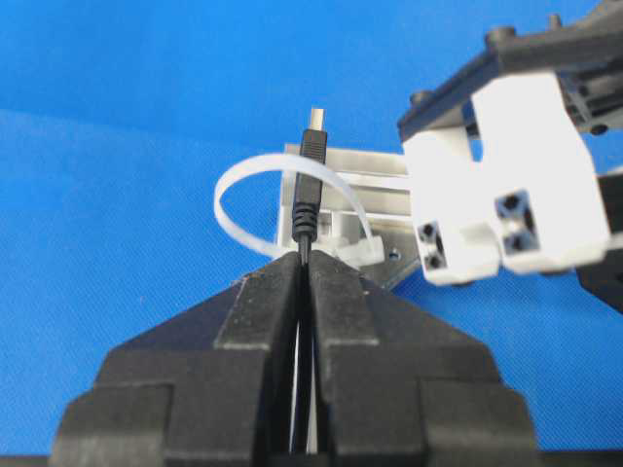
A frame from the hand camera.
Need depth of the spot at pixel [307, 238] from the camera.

approx. 15.2cm

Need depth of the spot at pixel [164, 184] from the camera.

approx. 25.3cm

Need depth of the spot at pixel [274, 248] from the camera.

approx. 20.1cm

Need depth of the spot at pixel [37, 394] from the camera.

approx. 20.6cm

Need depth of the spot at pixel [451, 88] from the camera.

approx. 11.3cm

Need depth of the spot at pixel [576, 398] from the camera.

approx. 22.8cm

